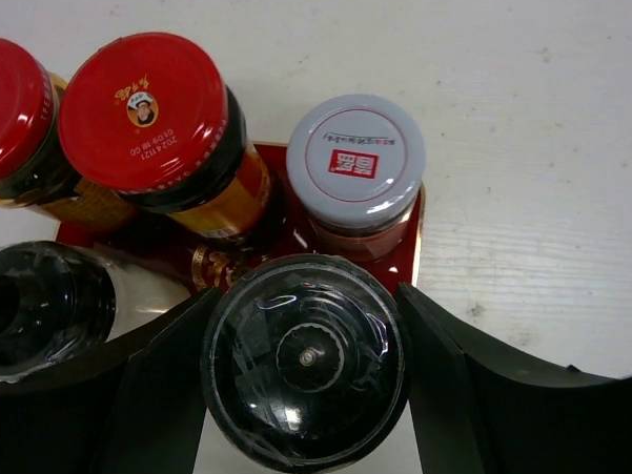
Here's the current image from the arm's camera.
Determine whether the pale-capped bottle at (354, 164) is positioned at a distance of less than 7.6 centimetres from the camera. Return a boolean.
False
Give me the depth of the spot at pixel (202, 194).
17.1 centimetres.
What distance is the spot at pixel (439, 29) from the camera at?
30.3 centimetres.
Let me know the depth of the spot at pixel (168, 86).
15.4 centimetres.
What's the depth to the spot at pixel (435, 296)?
25.7 centimetres.
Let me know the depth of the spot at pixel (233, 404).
10.7 centimetres.
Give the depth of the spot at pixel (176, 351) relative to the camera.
10.1 centimetres.
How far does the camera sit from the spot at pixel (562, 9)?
29.4 centimetres.
